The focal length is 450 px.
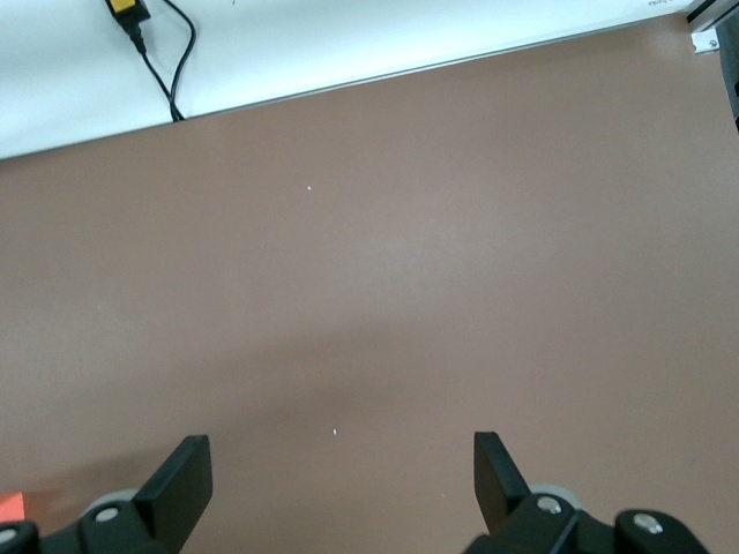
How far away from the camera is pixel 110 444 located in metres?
0.62

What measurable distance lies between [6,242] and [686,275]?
0.97 metres

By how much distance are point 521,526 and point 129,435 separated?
665 mm

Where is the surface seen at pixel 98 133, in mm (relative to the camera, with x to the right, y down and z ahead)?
(-391, -208, 632)

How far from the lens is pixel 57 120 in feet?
2.07

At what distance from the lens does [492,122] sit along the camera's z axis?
2.091 ft

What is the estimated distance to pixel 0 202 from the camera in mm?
630

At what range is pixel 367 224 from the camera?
632 mm

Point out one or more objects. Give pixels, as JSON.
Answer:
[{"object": "black cable", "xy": [177, 76]}]

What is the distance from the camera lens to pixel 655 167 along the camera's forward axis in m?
0.64

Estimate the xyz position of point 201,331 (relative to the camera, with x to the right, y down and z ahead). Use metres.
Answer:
(-0.240, 0.075, 0.627)

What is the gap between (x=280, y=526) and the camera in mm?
620

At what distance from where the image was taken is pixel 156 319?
2.056 ft

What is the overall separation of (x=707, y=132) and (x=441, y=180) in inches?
15.39

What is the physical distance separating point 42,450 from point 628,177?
916 mm
